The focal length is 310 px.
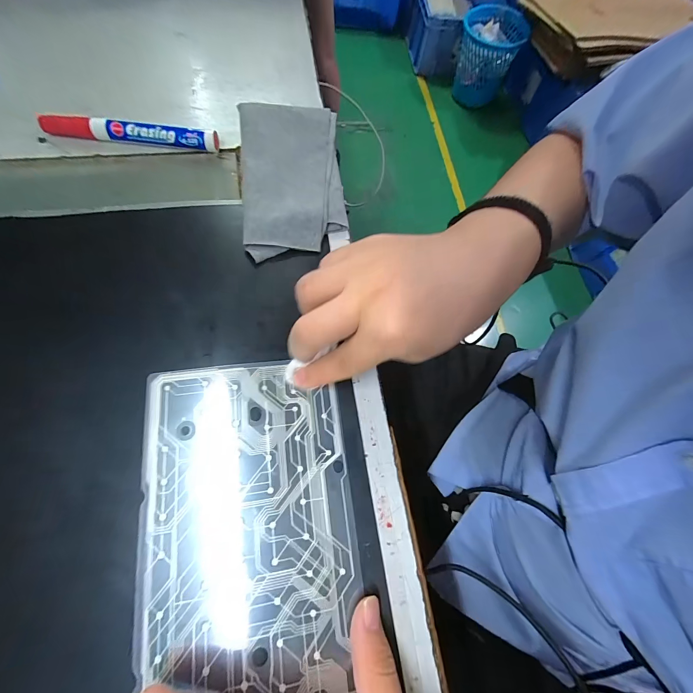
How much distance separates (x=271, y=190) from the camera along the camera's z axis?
0.806 ft

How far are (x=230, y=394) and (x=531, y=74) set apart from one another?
2427mm

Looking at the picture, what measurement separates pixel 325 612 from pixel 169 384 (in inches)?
6.51

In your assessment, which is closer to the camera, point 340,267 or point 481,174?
point 340,267

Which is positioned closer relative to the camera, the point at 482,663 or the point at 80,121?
the point at 80,121

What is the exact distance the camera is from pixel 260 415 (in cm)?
20.4

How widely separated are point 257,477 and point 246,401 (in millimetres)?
48

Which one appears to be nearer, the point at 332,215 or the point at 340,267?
the point at 340,267

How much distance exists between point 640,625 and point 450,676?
0.227 meters

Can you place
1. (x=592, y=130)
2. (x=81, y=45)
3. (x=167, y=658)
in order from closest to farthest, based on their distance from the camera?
1. (x=167, y=658)
2. (x=592, y=130)
3. (x=81, y=45)

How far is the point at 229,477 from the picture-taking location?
0.189 metres

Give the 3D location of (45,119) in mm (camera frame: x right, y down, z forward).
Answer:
(-248, -187, 255)

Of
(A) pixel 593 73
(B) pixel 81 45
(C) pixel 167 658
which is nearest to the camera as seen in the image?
(C) pixel 167 658

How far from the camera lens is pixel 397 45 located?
1.817 metres

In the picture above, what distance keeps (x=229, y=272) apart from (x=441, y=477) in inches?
12.65

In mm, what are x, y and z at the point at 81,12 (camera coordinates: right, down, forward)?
(-262, -331, 307)

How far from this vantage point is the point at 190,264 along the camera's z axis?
0.863 ft

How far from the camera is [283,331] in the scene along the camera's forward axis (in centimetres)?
22.9

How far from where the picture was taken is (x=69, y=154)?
26.0 centimetres

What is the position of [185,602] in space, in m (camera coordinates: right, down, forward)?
(-0.088, 0.140, 0.169)

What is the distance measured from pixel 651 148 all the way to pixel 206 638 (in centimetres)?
40.0

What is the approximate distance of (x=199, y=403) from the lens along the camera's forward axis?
20.1 centimetres

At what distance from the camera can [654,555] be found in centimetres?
19.2
